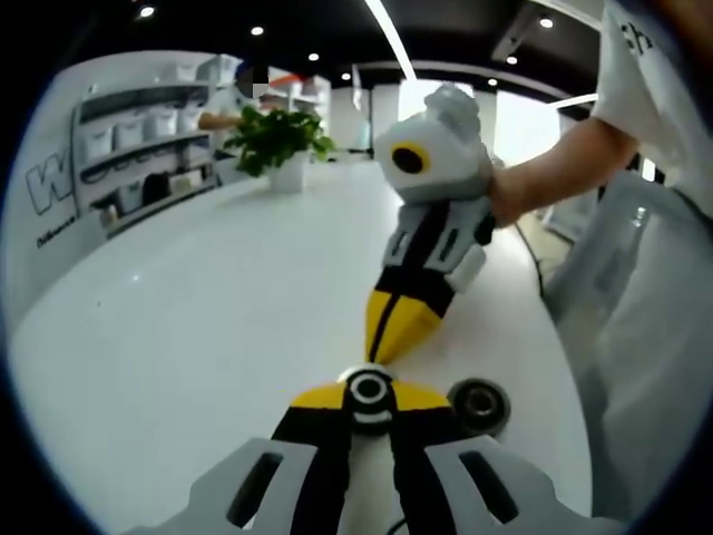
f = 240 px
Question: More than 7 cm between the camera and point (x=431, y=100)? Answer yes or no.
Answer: Yes

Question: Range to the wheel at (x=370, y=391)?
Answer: Approx. 12.1 cm

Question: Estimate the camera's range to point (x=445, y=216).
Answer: Approx. 16.6 cm

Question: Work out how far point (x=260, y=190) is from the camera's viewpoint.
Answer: Approx. 78.6 cm

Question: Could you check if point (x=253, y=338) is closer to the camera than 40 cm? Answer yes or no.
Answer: Yes

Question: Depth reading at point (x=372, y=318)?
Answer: Approx. 15.4 cm

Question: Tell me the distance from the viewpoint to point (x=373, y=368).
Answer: Approx. 13.3 cm

